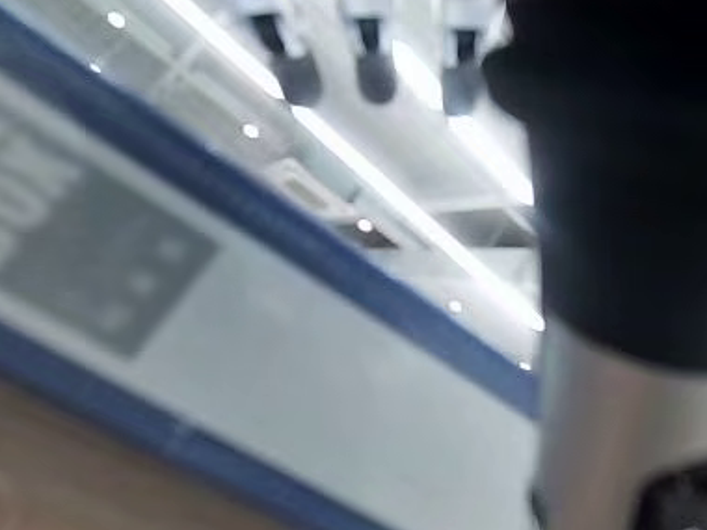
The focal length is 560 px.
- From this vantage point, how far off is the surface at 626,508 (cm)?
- 7.4 centimetres.
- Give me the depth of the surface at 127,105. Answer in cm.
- 11.5 centimetres.
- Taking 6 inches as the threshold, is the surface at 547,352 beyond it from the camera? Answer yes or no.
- No.
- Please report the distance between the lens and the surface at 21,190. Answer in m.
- 0.086 metres.
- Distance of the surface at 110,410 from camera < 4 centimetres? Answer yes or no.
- No.
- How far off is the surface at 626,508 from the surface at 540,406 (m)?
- 0.017 metres.
